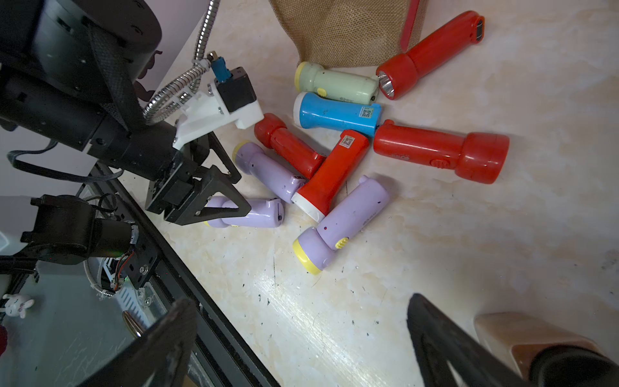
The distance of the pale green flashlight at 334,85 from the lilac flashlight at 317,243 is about 20.4 cm.
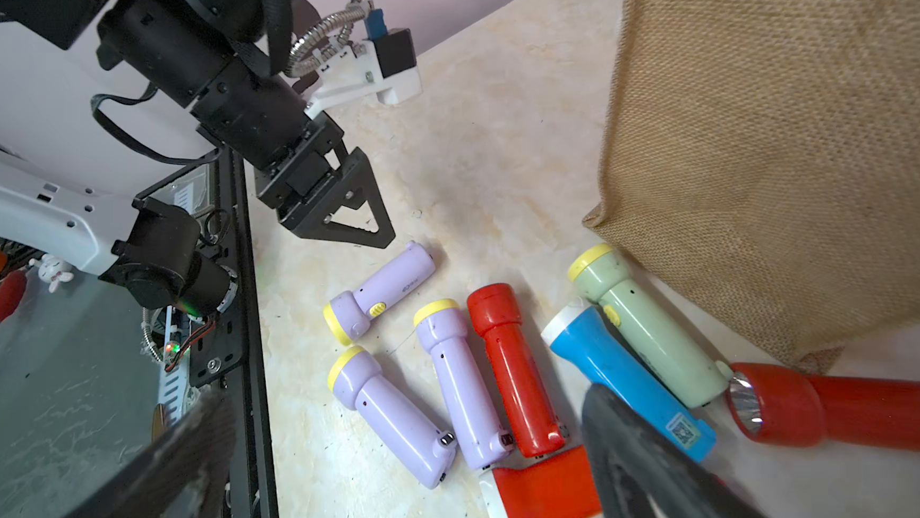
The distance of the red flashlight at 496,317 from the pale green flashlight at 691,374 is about 13.7 cm.
